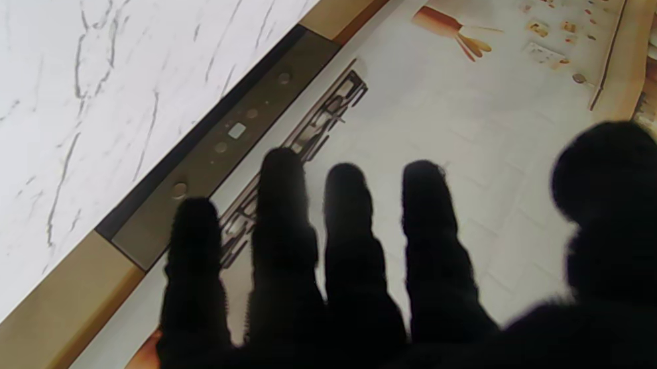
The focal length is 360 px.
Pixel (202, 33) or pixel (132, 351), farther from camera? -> pixel (132, 351)
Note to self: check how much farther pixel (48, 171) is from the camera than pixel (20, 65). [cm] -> about 7.0 cm
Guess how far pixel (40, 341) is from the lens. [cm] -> about 41.7 cm
